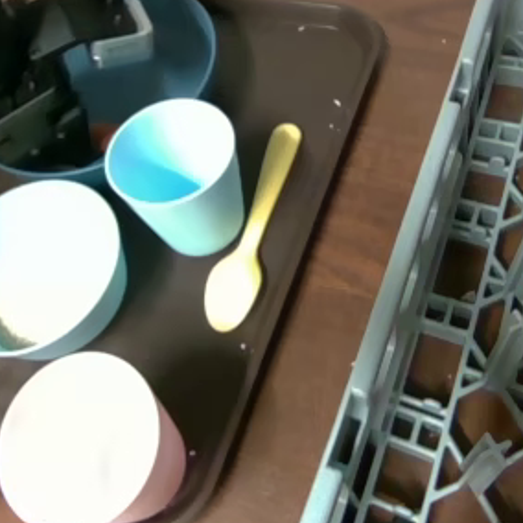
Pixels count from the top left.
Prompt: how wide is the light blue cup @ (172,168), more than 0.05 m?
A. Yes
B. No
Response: A

